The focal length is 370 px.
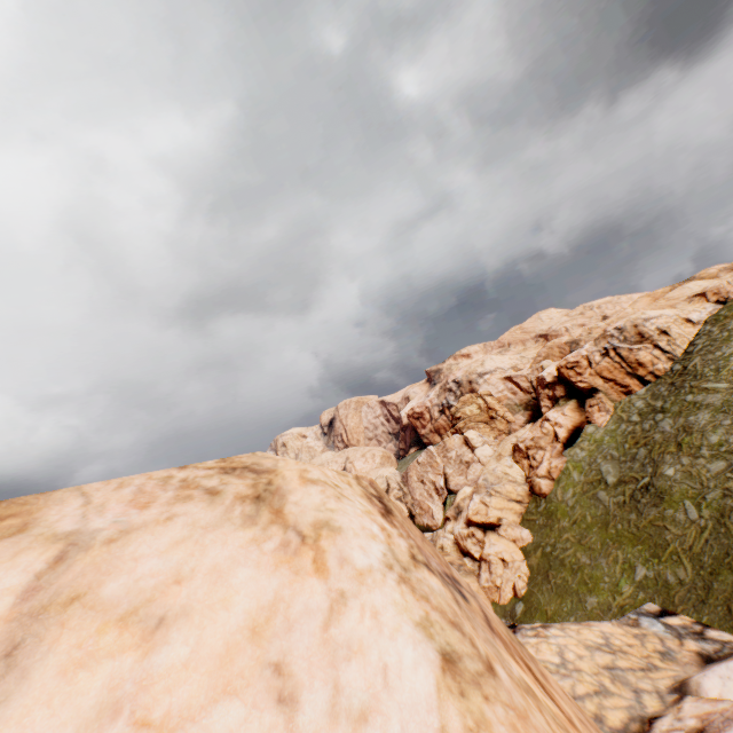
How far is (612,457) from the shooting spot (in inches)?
1145

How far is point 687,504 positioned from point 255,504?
2799 centimetres

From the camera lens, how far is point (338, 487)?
4.18 metres

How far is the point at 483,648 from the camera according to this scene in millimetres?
2900

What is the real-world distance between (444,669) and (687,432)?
31131 mm

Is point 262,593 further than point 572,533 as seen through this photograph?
No

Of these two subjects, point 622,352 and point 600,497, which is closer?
point 600,497

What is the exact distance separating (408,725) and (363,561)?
3.74 feet

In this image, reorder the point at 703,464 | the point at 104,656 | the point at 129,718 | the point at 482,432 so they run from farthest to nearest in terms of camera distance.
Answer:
the point at 482,432 → the point at 703,464 → the point at 104,656 → the point at 129,718

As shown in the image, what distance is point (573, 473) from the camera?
3078 centimetres

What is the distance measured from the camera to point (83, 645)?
214 centimetres

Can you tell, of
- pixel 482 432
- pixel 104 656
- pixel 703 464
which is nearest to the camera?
pixel 104 656

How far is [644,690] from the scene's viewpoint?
5.12 metres

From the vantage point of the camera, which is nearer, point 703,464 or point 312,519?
point 312,519

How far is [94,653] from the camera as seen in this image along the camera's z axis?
2111 mm

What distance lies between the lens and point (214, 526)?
10.4 ft

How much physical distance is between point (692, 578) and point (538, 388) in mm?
23560

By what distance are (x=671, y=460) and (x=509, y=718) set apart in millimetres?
29743

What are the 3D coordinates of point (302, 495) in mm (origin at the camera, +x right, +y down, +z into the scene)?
(-657, 1332, 3789)

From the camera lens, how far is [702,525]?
66.2ft

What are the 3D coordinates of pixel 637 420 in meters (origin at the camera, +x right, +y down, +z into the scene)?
(21.89, 4.40, 29.62)

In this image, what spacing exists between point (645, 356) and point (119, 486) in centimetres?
3926

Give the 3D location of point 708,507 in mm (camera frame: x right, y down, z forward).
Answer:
(19210, 7948, 20594)
